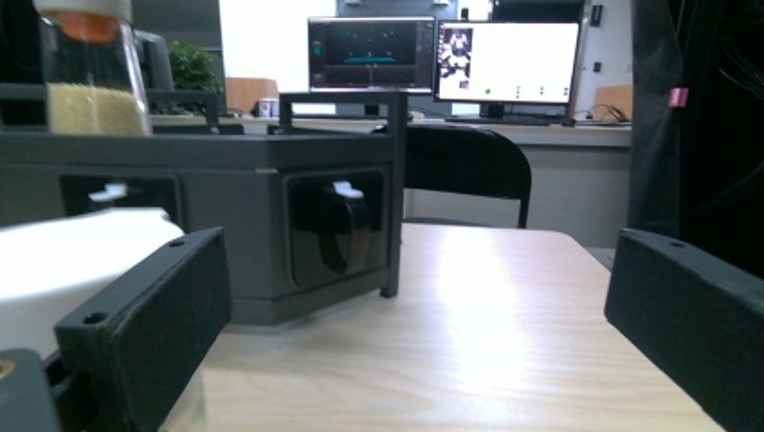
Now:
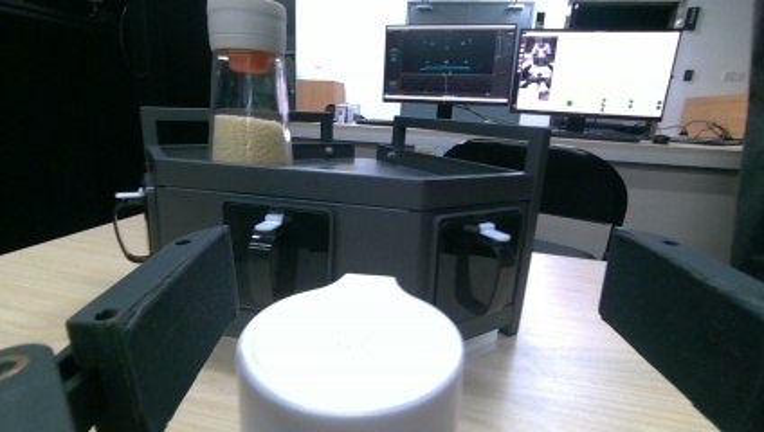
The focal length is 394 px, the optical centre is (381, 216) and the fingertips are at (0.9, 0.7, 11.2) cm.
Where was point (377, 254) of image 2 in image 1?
[227, 218]
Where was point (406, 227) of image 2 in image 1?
[253, 188]
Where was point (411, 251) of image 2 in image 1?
[261, 212]
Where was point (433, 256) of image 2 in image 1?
[285, 217]
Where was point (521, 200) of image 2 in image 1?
[383, 161]
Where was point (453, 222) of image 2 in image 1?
[303, 181]
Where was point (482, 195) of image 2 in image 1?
[336, 155]
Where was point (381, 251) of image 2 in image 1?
[230, 214]
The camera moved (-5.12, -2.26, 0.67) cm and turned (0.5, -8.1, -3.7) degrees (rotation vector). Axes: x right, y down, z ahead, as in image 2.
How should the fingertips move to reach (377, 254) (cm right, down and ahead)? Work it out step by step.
Same point in image 1: (227, 218)
Lens distortion: small
With the camera's turn undone = (227, 218) rotated by (-0.5, 8.1, 3.7) degrees = (288, 214)
Parallax in x = 288 - 377 = -89 px
Pixels from centre = 288 - 381 = -93 px
Depth = (focal length · move right - pixels from centre · move ahead) / parallax = (394 · (-5.12) - (-93) · 0.67) / (-89) = (-2017.28 - (-62.31)) / (-89) = -1954.97 / (-89) = 22.0 cm
Right of the camera = (x - centre x) · depth / focal length = (377 - 381) · 22.0 / 394 = -0.2 cm
Down from the camera = (y - centre y) · depth / focal length = (254 - 216) · 22.0 / 394 = 2.1 cm
From the fingertips = (right, down, depth) - fingertips = (-0.2, 2.1, 22.0) - (0.9, 0.7, 11.2) = (-1.1, 1.4, 10.8) cm
Between the fingers? no
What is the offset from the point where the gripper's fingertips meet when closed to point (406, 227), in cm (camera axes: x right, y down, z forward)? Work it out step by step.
Same point in image 1: (253, 188)
Lens distortion: small
With the camera's turn undone = (253, 188) rotated by (-0.5, 8.1, 3.7) degrees = (314, 186)
Parallax in x = 314 - 406 = -92 px
Pixels from centre = 314 - 381 = -67 px
Depth = (focal length · move right - pixels from centre · move ahead) / parallax = (394 · (-5.12) - (-67) · 0.67) / (-92) = (-2017.28 - (-44.89)) / (-92) = -1972.39 / (-92) = 21.4 cm
Right of the camera = (x - centre x) · depth / focal length = (406 - 381) · 21.4 / 394 = 1.4 cm
Down from the camera = (y - centre y) · depth / focal length = (227 - 216) · 21.4 / 394 = 0.6 cm
From the fingertips = (right, down, depth) - fingertips = (1.4, 0.6, 21.4) - (0.9, 0.7, 11.2) = (0.5, -0.1, 10.2) cm
Between the fingers? no
